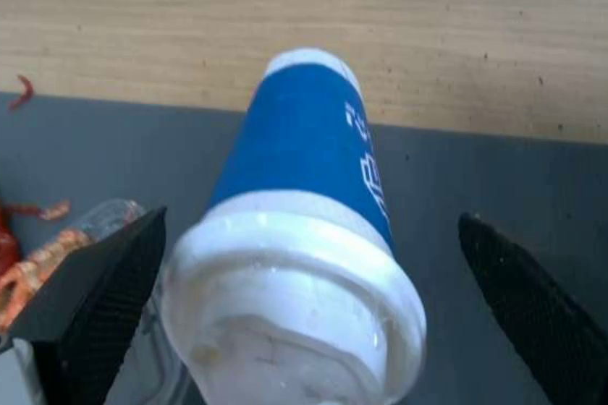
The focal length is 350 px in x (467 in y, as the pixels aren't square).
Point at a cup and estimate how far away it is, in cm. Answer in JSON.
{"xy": [302, 246], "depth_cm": 9.8}
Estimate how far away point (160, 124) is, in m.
0.250
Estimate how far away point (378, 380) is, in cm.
11.4
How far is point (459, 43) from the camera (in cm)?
28.5
